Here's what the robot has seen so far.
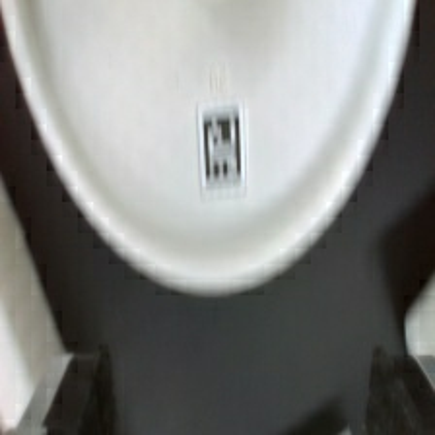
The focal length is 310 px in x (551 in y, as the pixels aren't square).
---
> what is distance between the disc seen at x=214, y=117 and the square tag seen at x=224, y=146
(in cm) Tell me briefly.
Estimated: 1.1 cm.
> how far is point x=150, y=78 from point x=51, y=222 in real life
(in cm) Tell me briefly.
Best guess: 7.3 cm.
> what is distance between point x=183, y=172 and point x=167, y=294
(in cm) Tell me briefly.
Estimated: 4.4 cm.
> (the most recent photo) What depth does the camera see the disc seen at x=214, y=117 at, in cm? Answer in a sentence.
The camera is 17.0 cm from the disc seen at x=214, y=117.
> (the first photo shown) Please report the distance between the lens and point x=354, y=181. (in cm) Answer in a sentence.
The camera is 18.0 cm from point x=354, y=181.
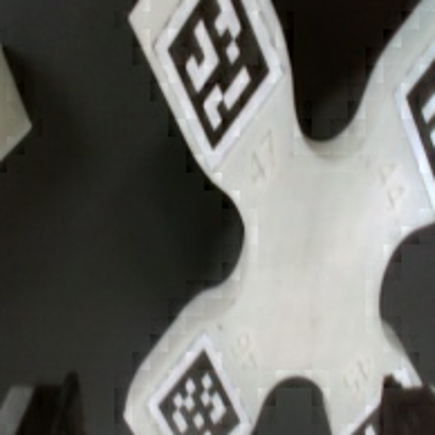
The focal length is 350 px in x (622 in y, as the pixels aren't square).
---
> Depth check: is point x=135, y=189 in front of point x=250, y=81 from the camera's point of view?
no
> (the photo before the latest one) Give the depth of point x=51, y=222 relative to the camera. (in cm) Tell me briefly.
Depth: 17.4 cm.
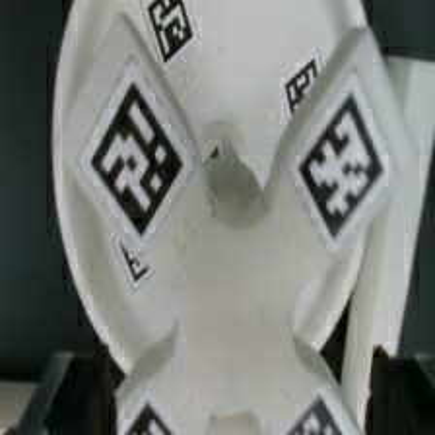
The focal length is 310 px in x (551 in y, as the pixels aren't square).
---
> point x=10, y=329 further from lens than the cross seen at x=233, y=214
yes
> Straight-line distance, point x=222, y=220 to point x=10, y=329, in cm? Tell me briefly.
Approximately 20.0 cm.
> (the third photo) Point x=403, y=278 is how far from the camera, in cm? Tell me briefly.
Approximately 20.4 cm.
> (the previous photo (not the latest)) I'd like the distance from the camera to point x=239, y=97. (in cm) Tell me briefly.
Somewhere near 9.7 cm.
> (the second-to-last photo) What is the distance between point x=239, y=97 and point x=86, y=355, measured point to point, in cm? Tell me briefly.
approx 10.3 cm
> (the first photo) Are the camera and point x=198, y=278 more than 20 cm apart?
no
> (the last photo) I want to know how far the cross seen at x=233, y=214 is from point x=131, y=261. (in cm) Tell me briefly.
~13.3 cm
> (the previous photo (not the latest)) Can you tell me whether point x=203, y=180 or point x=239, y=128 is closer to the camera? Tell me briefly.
point x=239, y=128
